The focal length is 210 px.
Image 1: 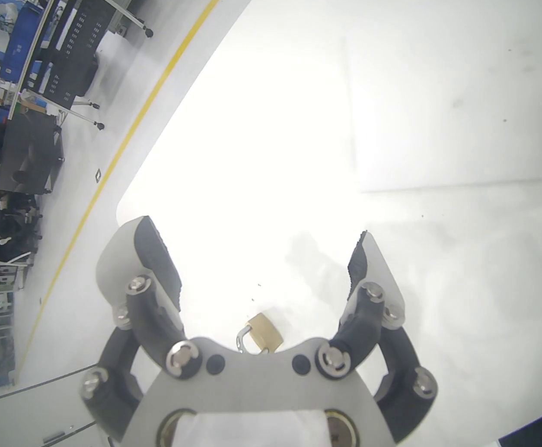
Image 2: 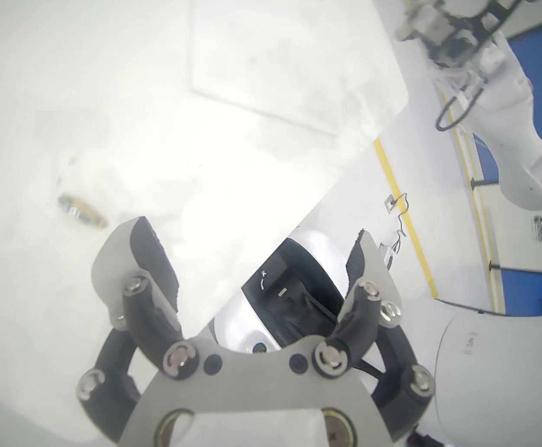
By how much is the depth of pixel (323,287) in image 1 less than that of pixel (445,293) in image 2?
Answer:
79 in.
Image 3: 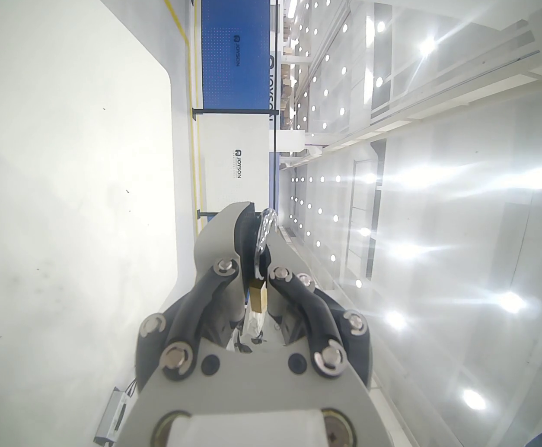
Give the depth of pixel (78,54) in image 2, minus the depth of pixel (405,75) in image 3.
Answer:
-163 in.
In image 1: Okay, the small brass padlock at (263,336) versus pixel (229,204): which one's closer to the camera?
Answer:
The small brass padlock at (263,336).
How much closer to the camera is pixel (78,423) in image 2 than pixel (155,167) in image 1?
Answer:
7 in.
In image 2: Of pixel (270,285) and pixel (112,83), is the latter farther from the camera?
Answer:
No.
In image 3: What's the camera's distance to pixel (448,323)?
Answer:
154 in.
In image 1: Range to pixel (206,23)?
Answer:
54 in.
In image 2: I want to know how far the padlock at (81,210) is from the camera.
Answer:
8 in.
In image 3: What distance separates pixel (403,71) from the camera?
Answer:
173 in.
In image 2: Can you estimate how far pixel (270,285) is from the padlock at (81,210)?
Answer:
27 in.
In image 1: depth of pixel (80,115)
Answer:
74 in.
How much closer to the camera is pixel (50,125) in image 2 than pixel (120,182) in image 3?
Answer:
6 in.
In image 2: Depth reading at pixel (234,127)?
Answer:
12 in.
